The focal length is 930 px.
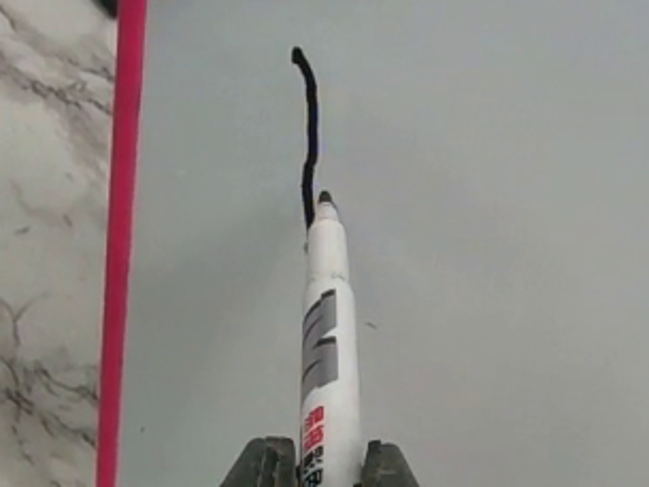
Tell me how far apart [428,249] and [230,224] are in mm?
50

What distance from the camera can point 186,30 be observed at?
7.91 inches

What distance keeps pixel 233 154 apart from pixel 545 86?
7.2cm

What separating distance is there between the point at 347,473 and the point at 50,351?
28.2 centimetres

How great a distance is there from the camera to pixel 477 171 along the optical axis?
22.1cm

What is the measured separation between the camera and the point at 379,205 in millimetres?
224

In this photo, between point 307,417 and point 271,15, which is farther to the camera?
point 271,15

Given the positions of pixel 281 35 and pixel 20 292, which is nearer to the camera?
pixel 281 35

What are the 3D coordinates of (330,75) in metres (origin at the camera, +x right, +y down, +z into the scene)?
(0.002, -0.036, 0.208)

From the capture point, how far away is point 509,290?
0.237 meters

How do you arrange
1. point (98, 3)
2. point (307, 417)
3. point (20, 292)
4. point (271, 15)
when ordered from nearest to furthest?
point (307, 417), point (271, 15), point (20, 292), point (98, 3)

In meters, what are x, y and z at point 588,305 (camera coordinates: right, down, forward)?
(0.069, 0.016, 0.238)

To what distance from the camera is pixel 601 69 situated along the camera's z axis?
208mm

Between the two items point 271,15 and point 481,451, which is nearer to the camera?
point 271,15

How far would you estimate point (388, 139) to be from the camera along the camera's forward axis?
216mm

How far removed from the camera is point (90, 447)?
1.246 ft

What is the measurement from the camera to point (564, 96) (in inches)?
8.31

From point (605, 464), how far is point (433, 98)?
12.6 centimetres

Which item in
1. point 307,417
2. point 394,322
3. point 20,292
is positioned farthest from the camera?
point 20,292

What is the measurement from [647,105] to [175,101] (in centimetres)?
10.6

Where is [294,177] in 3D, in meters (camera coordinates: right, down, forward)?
(-0.007, -0.015, 0.217)

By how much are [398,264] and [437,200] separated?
0.020 meters

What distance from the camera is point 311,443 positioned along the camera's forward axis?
0.144 metres
